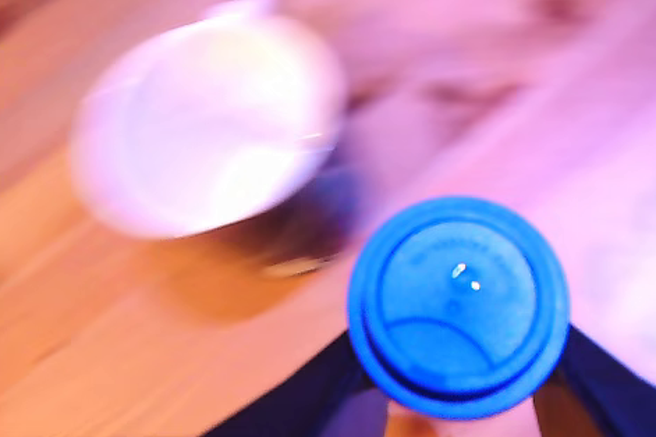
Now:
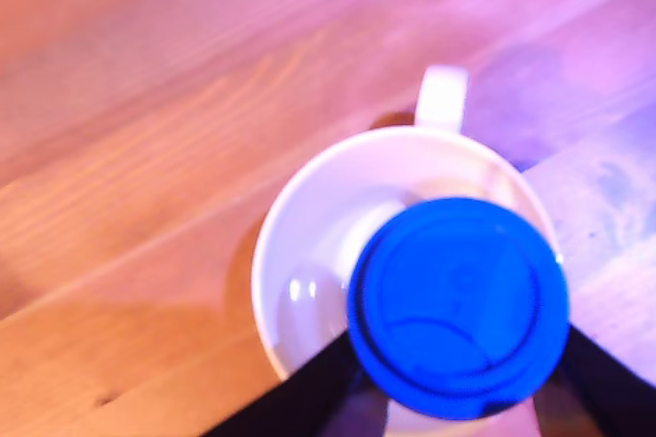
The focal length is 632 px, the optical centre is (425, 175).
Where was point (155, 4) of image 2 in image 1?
[80, 57]
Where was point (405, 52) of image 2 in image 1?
hidden
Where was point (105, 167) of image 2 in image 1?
[43, 177]
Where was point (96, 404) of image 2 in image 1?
[36, 359]
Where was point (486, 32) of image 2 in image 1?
[328, 10]
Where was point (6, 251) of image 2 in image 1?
out of view
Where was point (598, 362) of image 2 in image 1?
on the gripper
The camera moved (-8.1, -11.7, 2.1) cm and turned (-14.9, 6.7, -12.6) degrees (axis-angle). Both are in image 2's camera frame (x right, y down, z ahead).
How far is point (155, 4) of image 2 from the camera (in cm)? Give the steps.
Same point in image 1: (80, 57)
Lens distortion: small
With the camera's turn undone = (80, 57) rotated by (14.9, -6.7, 12.6) degrees = (-7, -242)
Parallax in y = -242 - 4 = -246 px
Pixels from centre = -242 - 175 = -417 px
Depth = (focal length * move down - pixels from centre * move ahead) / parallax = (632 * (-11.7) - (-417) * 2.1) / (-246) = (-7394.4 - (-875.7)) / (-246) = -6518.7 / (-246) = 26.5 cm
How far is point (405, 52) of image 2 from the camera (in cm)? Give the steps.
Same point in image 1: hidden, so can't triangulate
Estimated depth: about 26.0 cm
